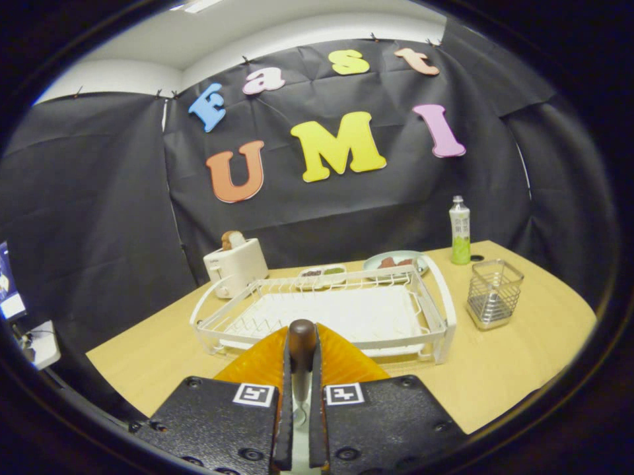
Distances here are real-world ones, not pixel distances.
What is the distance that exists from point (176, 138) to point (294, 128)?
683 mm

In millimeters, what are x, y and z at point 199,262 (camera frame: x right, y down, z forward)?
(-630, 154, 1011)

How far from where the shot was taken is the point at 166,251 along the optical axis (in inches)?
34.53

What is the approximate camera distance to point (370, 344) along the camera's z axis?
0.22 metres

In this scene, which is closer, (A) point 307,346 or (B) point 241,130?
(A) point 307,346

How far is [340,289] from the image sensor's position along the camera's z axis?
548 mm

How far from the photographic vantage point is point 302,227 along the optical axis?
0.93 meters

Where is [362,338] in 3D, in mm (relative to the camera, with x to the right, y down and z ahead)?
(81, 195, 318)

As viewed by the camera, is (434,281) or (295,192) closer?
(434,281)

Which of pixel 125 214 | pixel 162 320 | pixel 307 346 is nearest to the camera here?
pixel 307 346

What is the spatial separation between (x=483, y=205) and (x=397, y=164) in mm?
465

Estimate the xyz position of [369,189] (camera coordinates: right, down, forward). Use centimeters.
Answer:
(21.9, -23.1, 84.7)

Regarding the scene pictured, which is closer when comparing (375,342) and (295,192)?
(375,342)

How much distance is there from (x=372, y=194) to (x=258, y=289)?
61.4cm

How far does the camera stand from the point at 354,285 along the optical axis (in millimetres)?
555

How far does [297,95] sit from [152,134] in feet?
2.71

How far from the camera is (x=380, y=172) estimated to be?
2.708 feet

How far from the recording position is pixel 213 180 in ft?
3.05

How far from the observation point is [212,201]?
3.131ft

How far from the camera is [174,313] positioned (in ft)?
1.63

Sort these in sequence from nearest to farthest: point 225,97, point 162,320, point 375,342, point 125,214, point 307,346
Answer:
point 307,346 < point 375,342 < point 162,320 < point 125,214 < point 225,97

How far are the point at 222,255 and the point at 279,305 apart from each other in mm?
230

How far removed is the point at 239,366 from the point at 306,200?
861 mm
